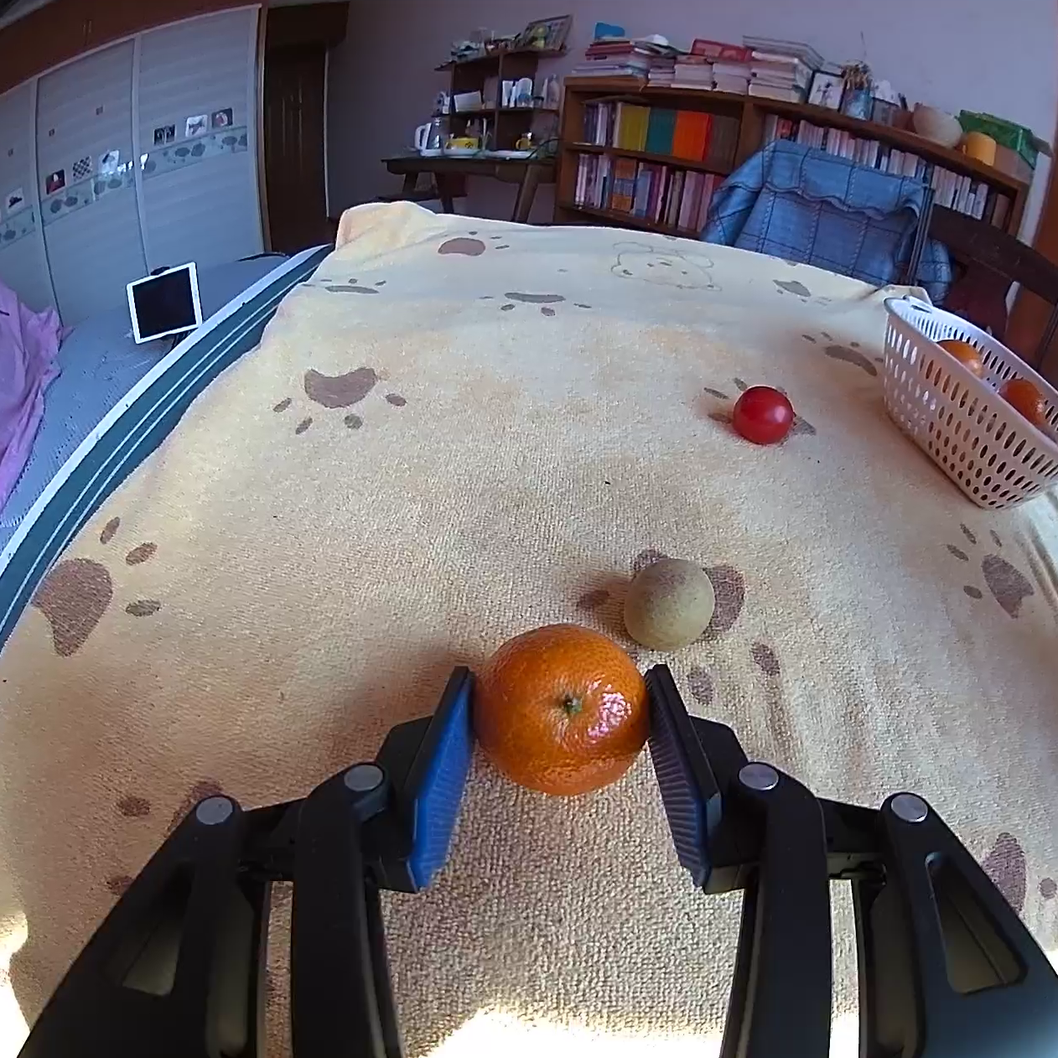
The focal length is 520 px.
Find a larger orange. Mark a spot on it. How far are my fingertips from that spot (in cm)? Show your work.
Where the fingertips would meet: pixel (559, 681), depth ≈ 13.1 cm
Larger orange: pixel (557, 699), depth ≈ 10.2 cm
Ahead = object depth − fingertip depth = 10.2 − 13.1 = -2.9 cm
Right of the fingertips ≈ 0.0 cm
Down from the fingertips ≈ -0.4 cm
Total distance = √(ahead² + right² + down²) = √((-2.9)² + 0.0² + (-0.4)²) = 2.9 cm
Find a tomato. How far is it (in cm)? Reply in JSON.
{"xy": [763, 412], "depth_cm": 23.2}
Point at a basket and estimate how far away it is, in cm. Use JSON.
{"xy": [991, 449], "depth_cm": 20.2}
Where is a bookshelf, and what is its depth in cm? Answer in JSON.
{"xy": [572, 106], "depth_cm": 145.2}
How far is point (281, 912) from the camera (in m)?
0.091
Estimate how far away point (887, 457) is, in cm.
25.5
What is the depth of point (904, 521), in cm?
21.8
